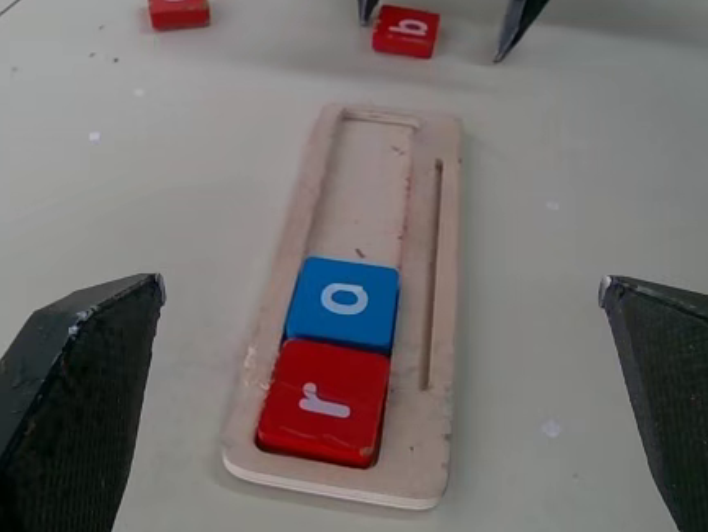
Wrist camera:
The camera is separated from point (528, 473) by 6.6 in.
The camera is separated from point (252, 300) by 7.8 in.
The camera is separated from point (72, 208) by 8.6 in.
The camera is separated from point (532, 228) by 9.1 in.
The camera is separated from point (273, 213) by 8.9 in.
